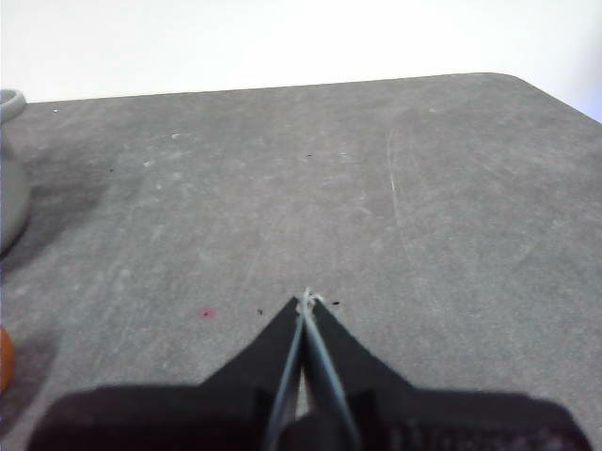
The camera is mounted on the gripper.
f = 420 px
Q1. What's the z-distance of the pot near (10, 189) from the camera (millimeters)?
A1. 345 millimeters

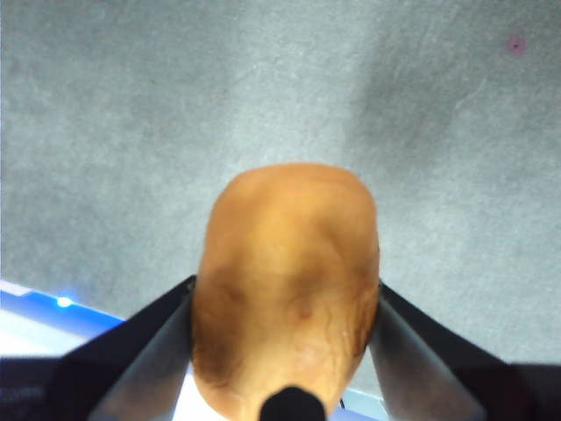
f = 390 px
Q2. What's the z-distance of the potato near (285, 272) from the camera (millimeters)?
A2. 92 millimeters

